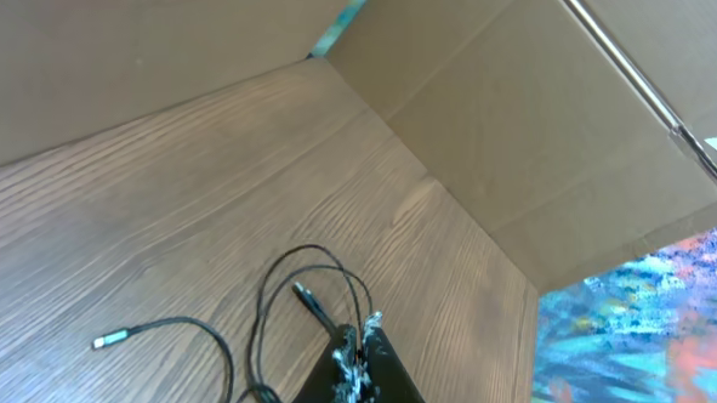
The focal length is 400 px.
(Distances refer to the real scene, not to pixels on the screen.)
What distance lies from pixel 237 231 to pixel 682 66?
2.545 ft

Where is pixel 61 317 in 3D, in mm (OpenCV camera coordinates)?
(-282, 110, 373)

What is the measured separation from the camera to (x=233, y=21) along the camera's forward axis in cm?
53.5

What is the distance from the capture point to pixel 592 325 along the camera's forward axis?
3.259ft

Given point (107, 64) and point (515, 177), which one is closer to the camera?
point (107, 64)

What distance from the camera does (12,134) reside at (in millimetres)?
389

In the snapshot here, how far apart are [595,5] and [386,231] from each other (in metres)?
0.54

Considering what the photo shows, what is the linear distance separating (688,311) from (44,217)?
1178 mm

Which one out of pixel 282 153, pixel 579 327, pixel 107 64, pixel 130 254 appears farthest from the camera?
pixel 579 327

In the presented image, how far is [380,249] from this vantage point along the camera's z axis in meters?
0.70

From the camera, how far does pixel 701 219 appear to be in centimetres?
75.5

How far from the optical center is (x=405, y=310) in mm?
661

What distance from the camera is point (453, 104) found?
868 mm

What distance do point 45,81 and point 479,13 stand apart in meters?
0.70

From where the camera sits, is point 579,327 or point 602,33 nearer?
point 602,33

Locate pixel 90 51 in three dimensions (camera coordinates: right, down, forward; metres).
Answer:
(-0.260, -0.145, 0.384)

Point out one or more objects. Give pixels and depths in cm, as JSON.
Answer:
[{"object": "cardboard wall", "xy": [522, 143], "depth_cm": 84.0}]

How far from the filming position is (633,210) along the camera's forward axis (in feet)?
2.63
